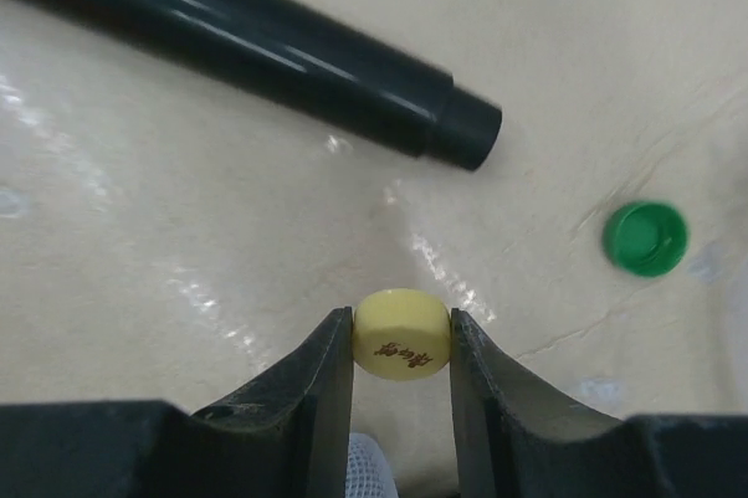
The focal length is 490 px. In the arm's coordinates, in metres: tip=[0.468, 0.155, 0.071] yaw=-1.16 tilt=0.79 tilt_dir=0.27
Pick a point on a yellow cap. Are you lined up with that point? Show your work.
Yellow cap: at (401, 325)
Spot straight below the gripper: (402, 320)
Offset right in the image ≈ -0.003 m
Offset up in the image ≈ 0.003 m
Image right, in the arm's axes = (cos(yaw), sin(yaw)) = (cos(-1.16), sin(-1.16)) = (0.399, -0.917)
Image up, in the arm's axes = (-sin(yaw), cos(yaw)) = (0.917, 0.399)
Move = offset right × image right + offset up × image up = -0.003 × (0.399, -0.917) + 0.003 × (0.917, 0.399) = (0.002, 0.004) m
Goal = tip + move = (0.468, 0.155) + (0.002, 0.004) = (0.470, 0.159) m
Distance to move = √(0.002² + 0.004²) = 0.004 m
Lined up (within 0.02 m)? 0.004 < 0.02, so yes
